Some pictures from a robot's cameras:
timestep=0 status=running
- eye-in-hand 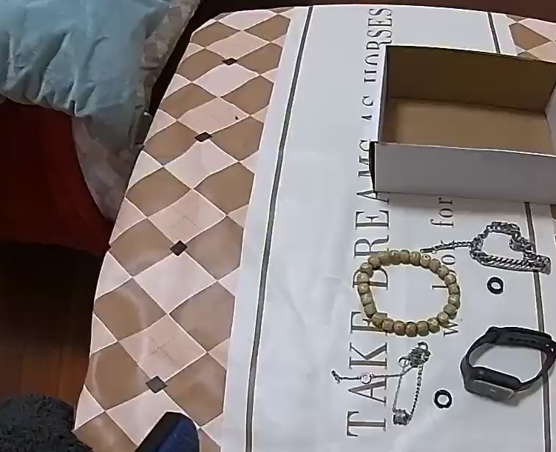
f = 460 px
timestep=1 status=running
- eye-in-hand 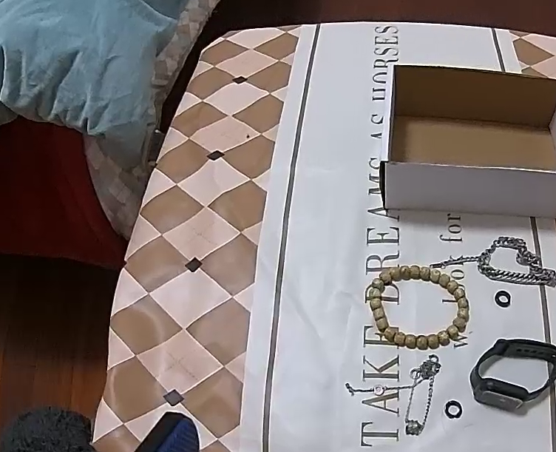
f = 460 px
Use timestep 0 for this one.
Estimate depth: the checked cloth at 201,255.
39.0 cm
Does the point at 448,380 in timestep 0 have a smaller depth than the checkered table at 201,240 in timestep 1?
yep
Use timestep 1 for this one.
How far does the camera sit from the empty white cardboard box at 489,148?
40.6 cm
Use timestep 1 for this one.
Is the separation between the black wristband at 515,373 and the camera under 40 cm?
yep
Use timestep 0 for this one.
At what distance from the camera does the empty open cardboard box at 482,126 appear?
40.1 cm
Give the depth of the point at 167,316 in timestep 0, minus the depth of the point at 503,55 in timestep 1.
-10.4 cm
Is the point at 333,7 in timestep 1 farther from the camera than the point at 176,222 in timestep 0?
yep
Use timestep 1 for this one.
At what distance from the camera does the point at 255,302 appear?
37.9 cm
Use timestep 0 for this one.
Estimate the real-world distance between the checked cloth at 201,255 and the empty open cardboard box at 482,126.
28.8 cm
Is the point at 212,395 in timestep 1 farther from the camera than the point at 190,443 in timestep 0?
yep
